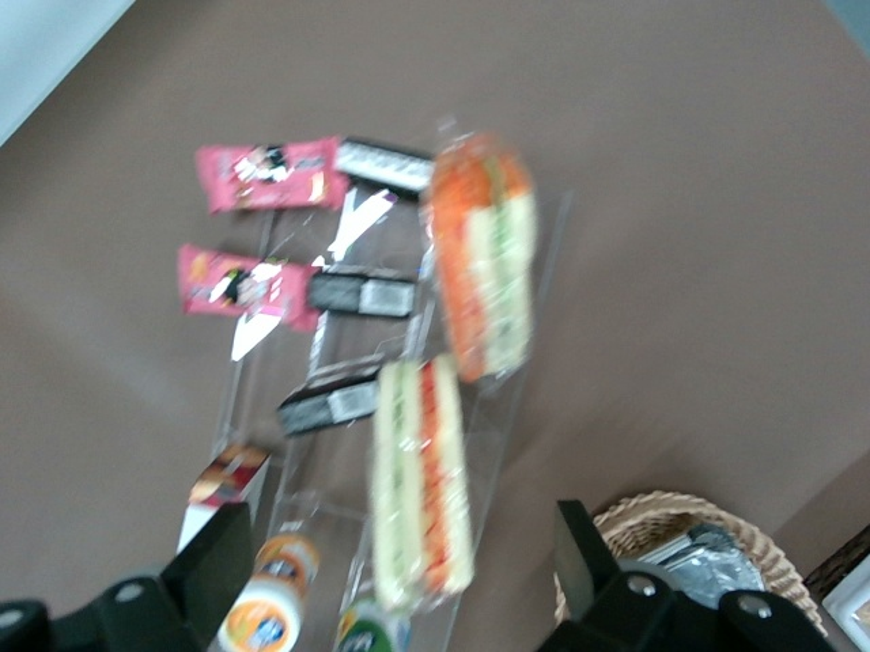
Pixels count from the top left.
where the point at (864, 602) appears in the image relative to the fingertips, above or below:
below
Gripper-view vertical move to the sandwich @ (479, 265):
up
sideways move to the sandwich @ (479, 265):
29 mm to the right
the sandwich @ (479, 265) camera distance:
271 mm
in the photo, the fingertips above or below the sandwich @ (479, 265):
below
